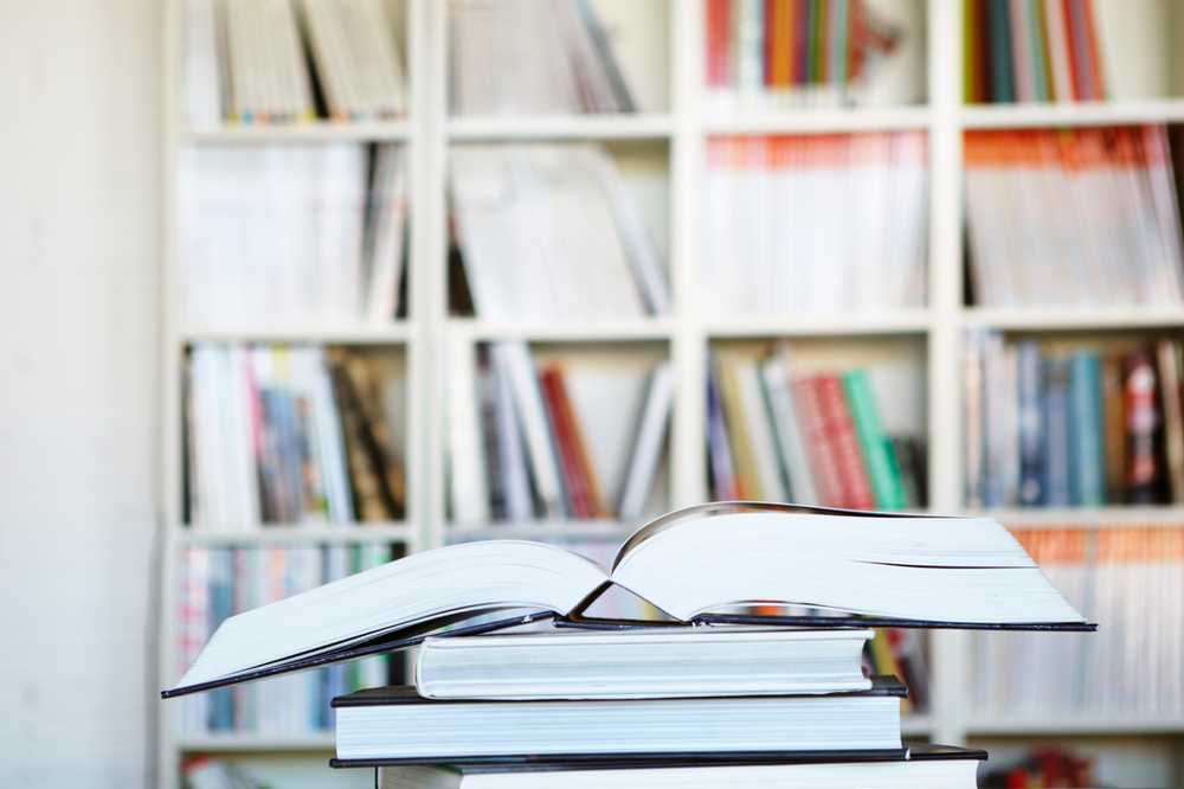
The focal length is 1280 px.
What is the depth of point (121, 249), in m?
1.928
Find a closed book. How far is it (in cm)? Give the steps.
Position in the image: (702, 771)
Edge pixels: (375, 776), (977, 767)
Size in the image = √((977 - 375)² + (776 - 767)²) = 602 px
Real size ≈ 34.6 cm
Depth = focal length · real size / size in the image = 1280 · 34.6 / 602 = 73.6 cm
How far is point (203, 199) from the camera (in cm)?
175.6
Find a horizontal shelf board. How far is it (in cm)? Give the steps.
Position in the image: (294, 534)
Edge pixels: (171, 537), (414, 532)
Size in the image = √((414 - 171)² + (537 - 532)²) = 243 px
Real size ≈ 32.8 cm
Depth = focal length · real size / size in the image = 1280 · 32.8 / 243 = 172.8 cm
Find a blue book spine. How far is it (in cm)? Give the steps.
Position in the image: (217, 618)
Edge pixels: (222, 547), (222, 730)
Size in the image = 730 - 547 = 183 px
Real size ≈ 24.7 cm
Depth = focal length · real size / size in the image = 1280 · 24.7 / 183 = 172.8 cm
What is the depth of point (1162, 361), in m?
1.758
